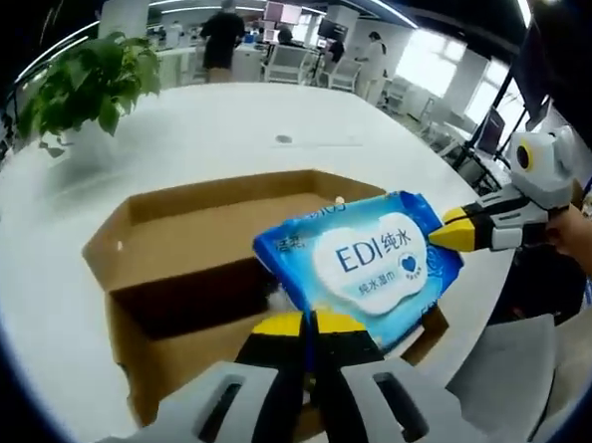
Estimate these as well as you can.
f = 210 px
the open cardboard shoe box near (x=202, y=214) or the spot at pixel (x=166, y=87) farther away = The spot at pixel (x=166, y=87).
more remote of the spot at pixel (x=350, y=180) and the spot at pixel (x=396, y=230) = The spot at pixel (x=350, y=180).
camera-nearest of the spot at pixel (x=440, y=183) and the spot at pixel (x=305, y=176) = The spot at pixel (x=305, y=176).
